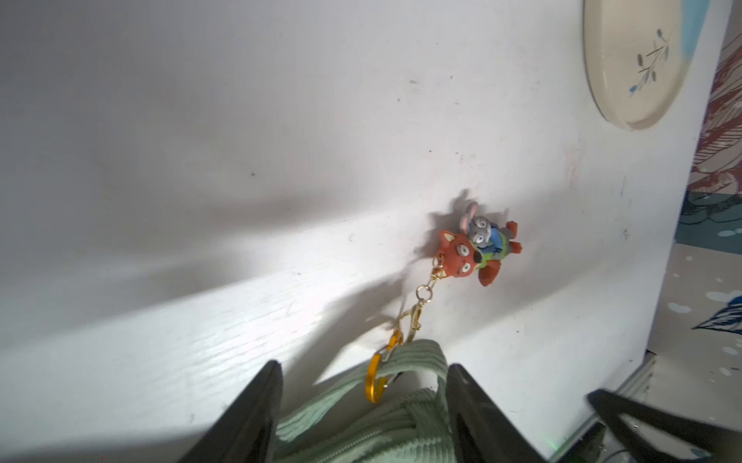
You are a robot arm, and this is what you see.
**Please say distance from gripper finger tip until the fox keychain located at [472, 249]. Tell me briefly.**
Roughly 9.8 centimeters.

**Please say distance from gripper finger tip until the strap located at [405, 355]. Tell me briefly.**
Roughly 6.3 centimeters.

